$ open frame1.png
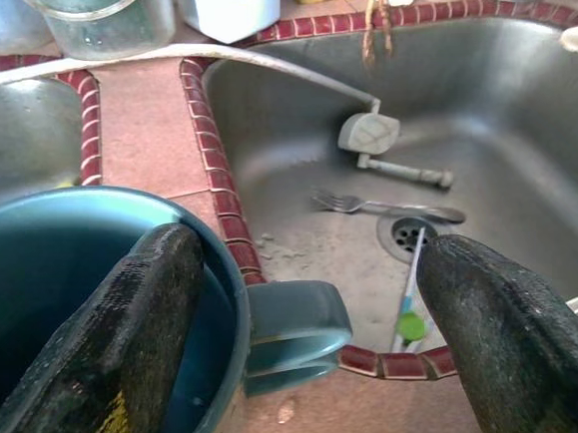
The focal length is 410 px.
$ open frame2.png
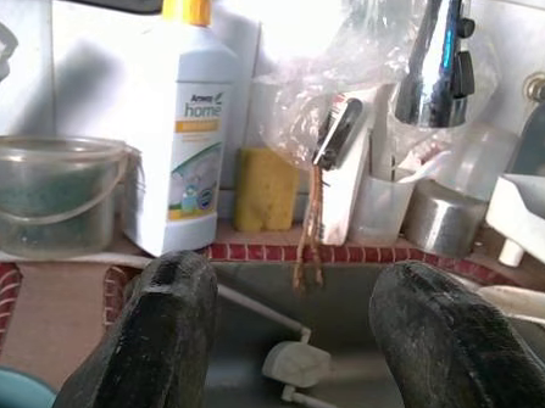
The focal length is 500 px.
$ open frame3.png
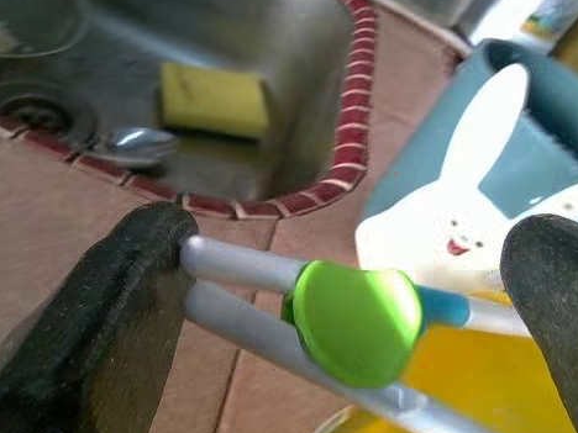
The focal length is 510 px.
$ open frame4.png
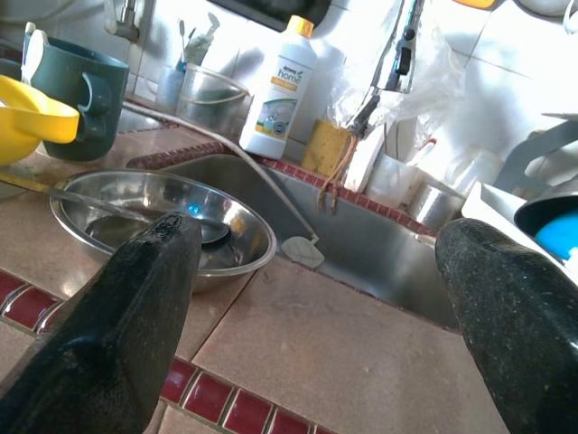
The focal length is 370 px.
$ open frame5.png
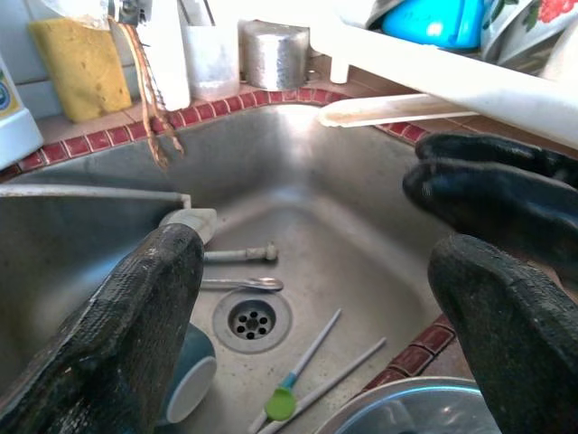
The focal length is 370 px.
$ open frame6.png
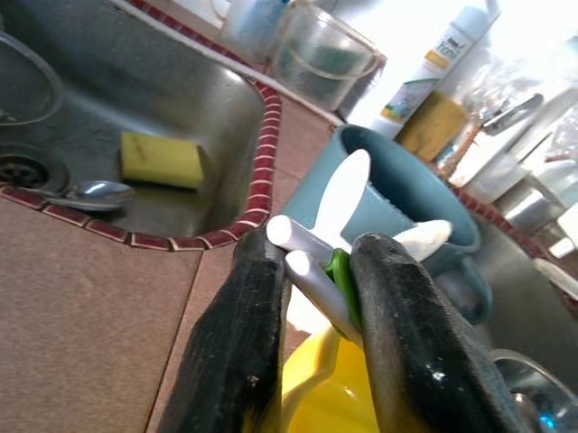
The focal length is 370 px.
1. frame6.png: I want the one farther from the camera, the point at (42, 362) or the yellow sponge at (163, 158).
The yellow sponge at (163, 158).
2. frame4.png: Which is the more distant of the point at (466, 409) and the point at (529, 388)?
The point at (466, 409).
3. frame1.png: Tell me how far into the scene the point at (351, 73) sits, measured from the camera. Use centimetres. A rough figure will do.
44 cm.
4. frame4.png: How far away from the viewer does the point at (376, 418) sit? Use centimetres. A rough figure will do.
19 cm.
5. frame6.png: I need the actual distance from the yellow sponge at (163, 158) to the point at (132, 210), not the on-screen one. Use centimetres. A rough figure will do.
8 cm.
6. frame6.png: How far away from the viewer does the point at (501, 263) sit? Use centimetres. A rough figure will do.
60 cm.
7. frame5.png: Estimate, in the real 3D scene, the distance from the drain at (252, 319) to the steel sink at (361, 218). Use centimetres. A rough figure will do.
19 cm.
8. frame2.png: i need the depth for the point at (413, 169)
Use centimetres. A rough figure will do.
54 cm.
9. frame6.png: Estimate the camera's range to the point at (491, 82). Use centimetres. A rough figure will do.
47 cm.
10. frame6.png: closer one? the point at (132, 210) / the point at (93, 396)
The point at (93, 396).
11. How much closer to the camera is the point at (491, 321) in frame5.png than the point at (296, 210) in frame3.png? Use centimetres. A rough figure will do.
14 cm.
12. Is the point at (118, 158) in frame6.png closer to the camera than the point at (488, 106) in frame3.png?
Nope.
